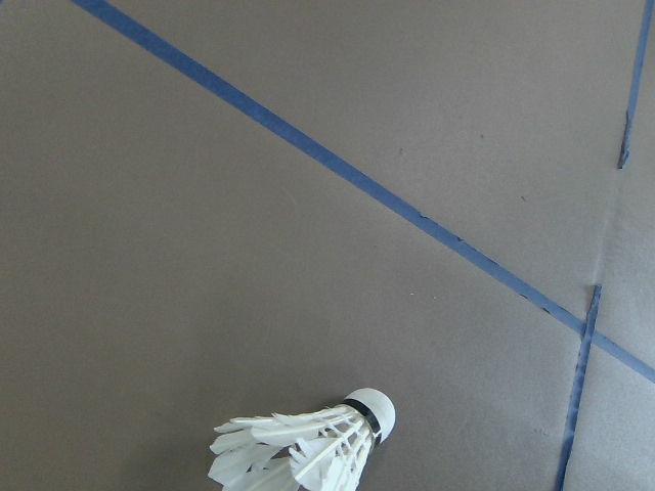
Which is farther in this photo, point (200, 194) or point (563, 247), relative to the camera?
point (563, 247)

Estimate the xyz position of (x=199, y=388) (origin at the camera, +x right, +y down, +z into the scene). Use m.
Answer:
(-0.056, 0.058, 0.210)

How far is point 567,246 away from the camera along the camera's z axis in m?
0.343

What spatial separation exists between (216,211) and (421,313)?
5.00 inches

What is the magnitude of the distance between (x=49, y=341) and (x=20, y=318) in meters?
0.013

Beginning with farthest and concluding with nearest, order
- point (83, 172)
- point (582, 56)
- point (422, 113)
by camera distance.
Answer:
point (582, 56), point (422, 113), point (83, 172)

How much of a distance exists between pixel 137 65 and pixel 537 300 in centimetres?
27.5

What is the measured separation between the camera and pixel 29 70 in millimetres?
197

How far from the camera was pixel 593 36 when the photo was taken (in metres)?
0.401

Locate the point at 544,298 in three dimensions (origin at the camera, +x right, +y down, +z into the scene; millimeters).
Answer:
(147, 29, 325)

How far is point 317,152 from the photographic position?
0.842 ft

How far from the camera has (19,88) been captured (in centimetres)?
19.5

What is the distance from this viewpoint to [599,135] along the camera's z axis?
383 millimetres

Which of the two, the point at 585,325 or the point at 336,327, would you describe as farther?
the point at 585,325

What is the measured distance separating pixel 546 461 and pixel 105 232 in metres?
0.288

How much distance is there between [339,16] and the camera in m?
0.278

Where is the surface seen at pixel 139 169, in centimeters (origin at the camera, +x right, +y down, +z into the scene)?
(-8.2, -3.8, 21.2)

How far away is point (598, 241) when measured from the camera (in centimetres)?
36.1

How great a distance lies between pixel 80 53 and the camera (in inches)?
8.19

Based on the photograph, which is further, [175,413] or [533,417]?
[533,417]

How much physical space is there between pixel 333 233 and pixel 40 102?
0.143m

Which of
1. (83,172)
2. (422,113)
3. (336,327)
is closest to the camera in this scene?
(83,172)

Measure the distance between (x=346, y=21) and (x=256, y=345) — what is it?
191mm
